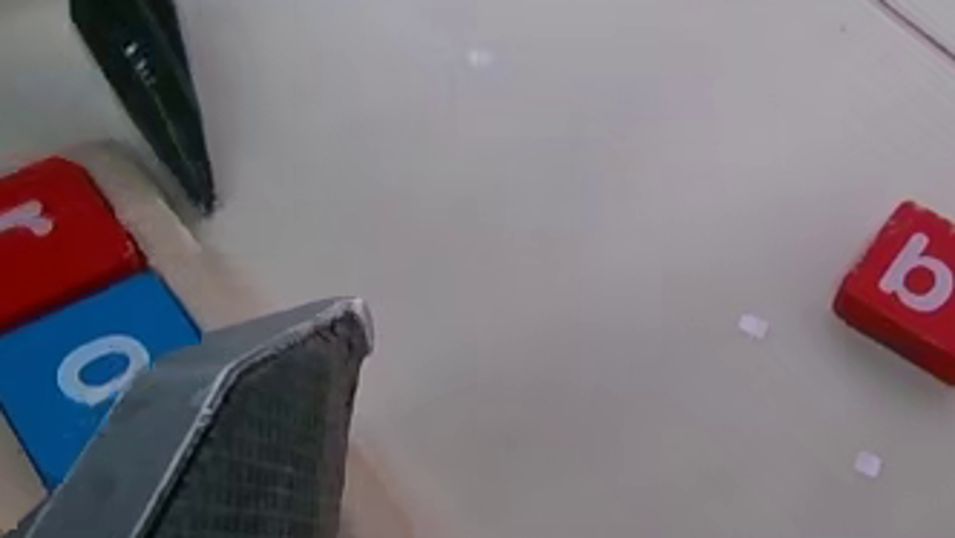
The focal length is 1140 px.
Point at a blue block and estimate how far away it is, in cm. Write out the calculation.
Pixel: (58, 372)
Edge pixels: (9, 421), (188, 317)
Span in pixels = sqrt((188 - 9)**2 + (421 - 317)**2) = 207 px
Physical span ~ 3.3 cm
Distance = focal length * physical span / span in pixels = 1140 * 3.3 / 207 = 18.2 cm
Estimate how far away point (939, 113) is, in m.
0.264
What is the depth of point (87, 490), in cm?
6.6
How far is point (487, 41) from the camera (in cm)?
26.6
